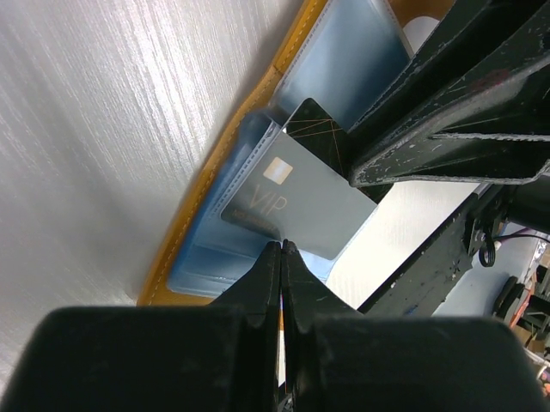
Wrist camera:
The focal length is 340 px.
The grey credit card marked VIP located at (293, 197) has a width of 3.8 cm.
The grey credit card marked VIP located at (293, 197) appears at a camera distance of 13.9 cm.
